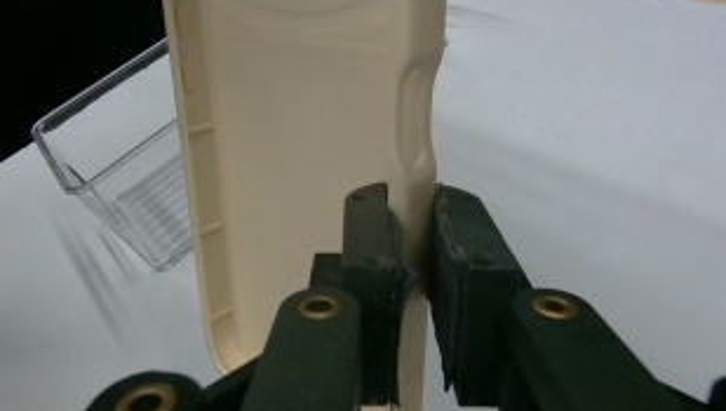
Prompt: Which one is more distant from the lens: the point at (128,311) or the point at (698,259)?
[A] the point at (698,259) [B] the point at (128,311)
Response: B

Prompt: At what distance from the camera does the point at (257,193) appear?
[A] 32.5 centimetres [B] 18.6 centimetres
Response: B

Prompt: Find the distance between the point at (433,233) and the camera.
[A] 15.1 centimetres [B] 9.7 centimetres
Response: B

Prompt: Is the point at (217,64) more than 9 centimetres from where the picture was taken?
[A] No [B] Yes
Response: B

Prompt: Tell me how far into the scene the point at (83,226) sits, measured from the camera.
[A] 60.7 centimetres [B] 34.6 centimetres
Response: B

